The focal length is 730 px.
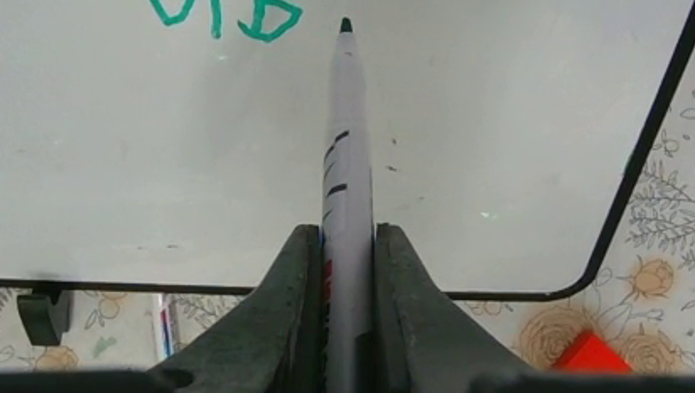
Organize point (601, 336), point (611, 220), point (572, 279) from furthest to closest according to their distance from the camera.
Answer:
point (601, 336), point (572, 279), point (611, 220)

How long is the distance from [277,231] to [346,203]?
166mm

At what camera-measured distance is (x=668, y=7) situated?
0.713 feet

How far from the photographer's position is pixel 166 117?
0.253 m

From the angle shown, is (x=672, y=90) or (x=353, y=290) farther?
(x=672, y=90)

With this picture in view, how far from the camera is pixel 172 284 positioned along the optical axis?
326mm

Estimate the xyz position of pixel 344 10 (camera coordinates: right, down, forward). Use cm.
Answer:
(-0.1, -5.7, 21.9)

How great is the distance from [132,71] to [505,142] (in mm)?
131

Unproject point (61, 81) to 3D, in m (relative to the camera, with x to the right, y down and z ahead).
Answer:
(-0.096, -0.038, 0.242)

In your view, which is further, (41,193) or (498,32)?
(41,193)

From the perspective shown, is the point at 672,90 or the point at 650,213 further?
the point at 650,213

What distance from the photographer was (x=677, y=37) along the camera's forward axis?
22.6cm

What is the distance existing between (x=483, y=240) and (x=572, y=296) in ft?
0.200

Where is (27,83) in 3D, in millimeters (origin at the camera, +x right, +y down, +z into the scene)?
(-107, -38, 242)

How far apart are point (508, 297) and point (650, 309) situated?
76mm

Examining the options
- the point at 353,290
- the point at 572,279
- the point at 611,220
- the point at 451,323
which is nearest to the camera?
the point at 451,323

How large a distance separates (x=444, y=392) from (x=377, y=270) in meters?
0.051

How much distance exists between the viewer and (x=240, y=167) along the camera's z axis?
10.69 inches

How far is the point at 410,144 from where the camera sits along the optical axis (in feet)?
0.857

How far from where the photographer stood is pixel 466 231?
29.9 centimetres

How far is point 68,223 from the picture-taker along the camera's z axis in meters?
0.296

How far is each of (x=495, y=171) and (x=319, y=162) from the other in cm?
6.5

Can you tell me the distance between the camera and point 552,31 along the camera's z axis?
0.224 metres
